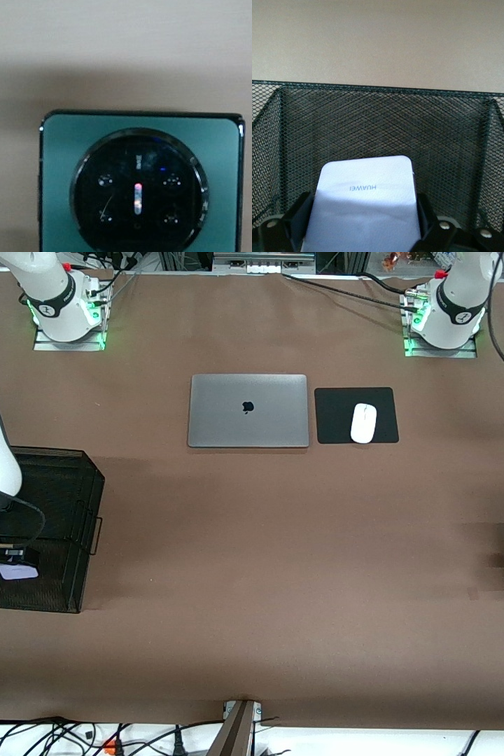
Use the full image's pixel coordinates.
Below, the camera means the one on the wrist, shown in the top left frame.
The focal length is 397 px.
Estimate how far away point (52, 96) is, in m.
0.182
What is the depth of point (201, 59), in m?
0.188
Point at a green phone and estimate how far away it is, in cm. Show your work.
Location: (141, 245)
Edge pixels: (40, 237), (239, 241)
Size in the image = √((239 − 40)² + (241 − 237)²) = 199 px
Physical size ≈ 6.8 cm
Distance = focal length × physical size ÷ size in the image = 397 × 6.8 ÷ 199 = 13.6 cm
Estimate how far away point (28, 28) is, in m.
0.175
